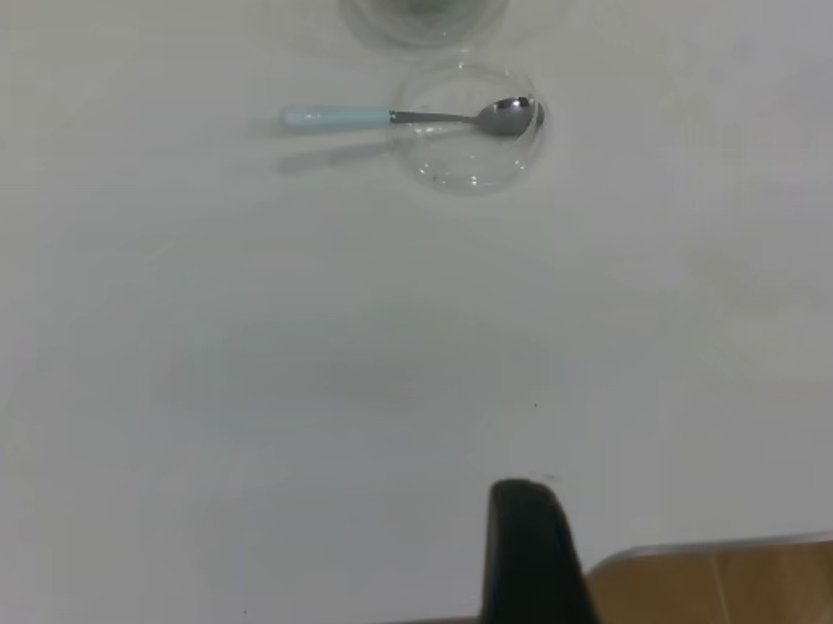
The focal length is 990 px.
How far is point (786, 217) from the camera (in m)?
0.531
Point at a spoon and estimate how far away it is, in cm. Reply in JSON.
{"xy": [506, 117], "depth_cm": 56.1}
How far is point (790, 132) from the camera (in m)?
0.555
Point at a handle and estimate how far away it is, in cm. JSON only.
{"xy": [299, 117], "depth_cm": 56.4}
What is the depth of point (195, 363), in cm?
50.1
